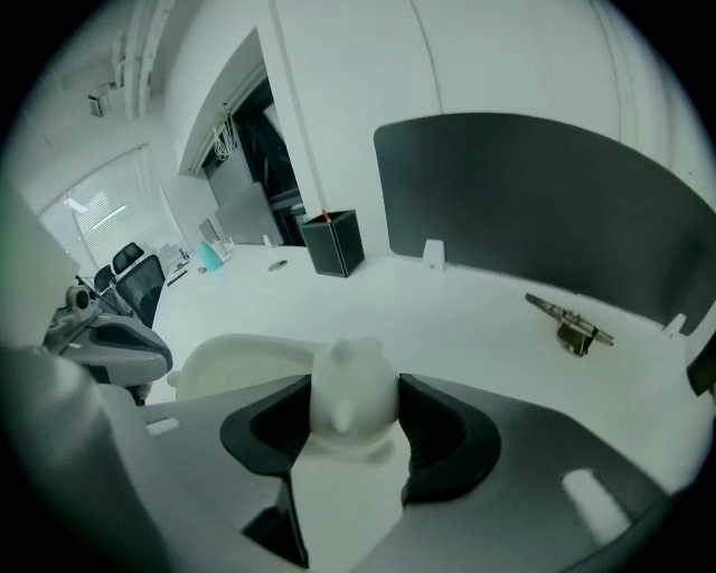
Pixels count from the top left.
Operator: From the camera, how far is the spot at pixel (207, 290) (centimeters)? Roughly is fine. Tell me briefly.
Robot: It's 48cm away.
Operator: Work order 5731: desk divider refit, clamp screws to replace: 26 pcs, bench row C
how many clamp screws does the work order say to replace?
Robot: 26 pcs
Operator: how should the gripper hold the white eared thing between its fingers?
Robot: Keep a gentle, even squeeze on both sides so it doesn't slip or get squashed.
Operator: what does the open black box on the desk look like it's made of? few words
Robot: black leather or faux leather
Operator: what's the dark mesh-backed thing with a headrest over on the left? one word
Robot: Chair
Operator: Tell me the distance from the viewpoint to the small white eared figurine near (351, 386). (in centimeters) Roughly is fine. Tell me briefly.
Robot: Roughly 9cm from the viewpoint.
